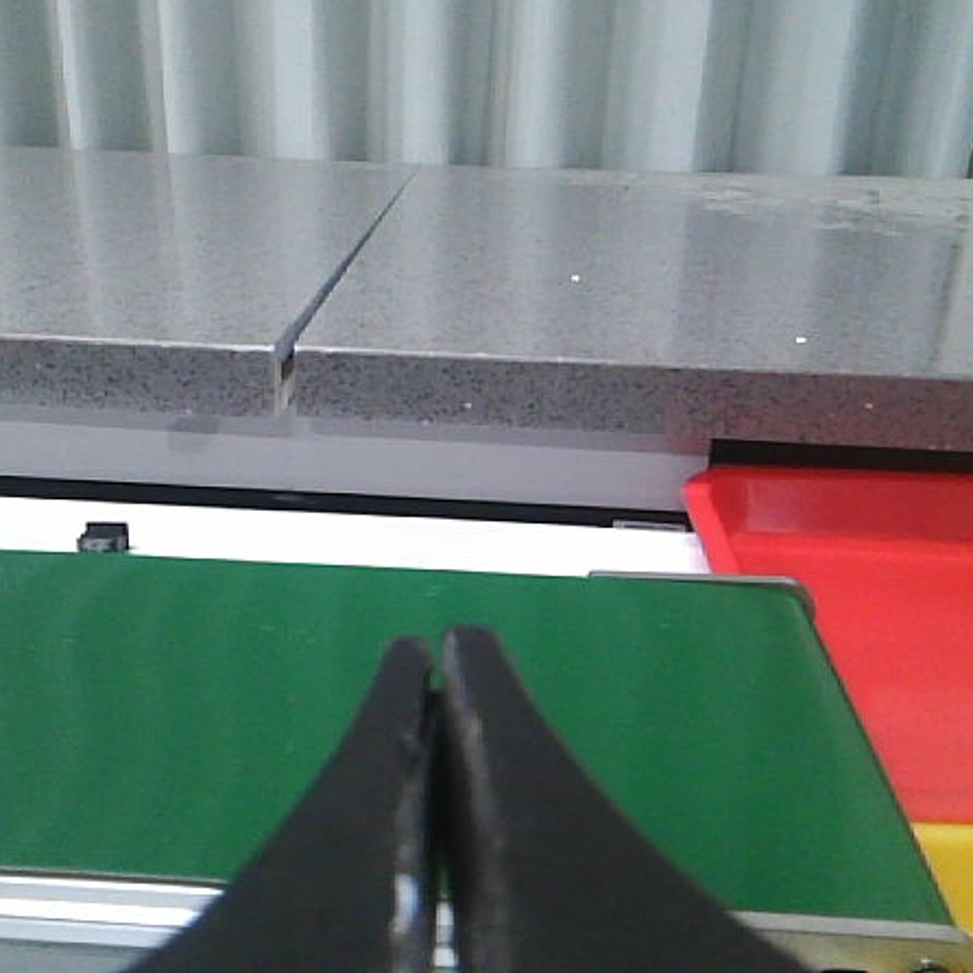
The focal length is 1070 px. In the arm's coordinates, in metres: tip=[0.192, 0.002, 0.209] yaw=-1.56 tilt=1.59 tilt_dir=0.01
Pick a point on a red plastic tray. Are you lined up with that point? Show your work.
Red plastic tray: at (961, 625)
Going straight down, the gripper lands: below the picture
Gap right in the picture ≈ 0.237 m
Gap up in the picture ≈ 0.331 m
Picture right, in the arm's axes = (cos(yaw), sin(yaw)) = (cos(-1.56), sin(-1.56)) = (0.011, -1.000)
Picture up, in the arm's axes = (-sin(yaw), cos(yaw)) = (1.000, 0.011)
Move = gap right × picture right + gap up × picture up = 0.237 × (0.011, -1.000) + 0.331 × (1.000, 0.011) = (0.334, -0.233) m
Target = tip + move = (0.192, 0.002) + (0.334, -0.233) = (0.526, -0.231) m
Length of the move = √(0.334² + (-0.233)²) = 0.407 m
Lined up (within 0.02 m)? 0.407 ≥ 0.02, so no
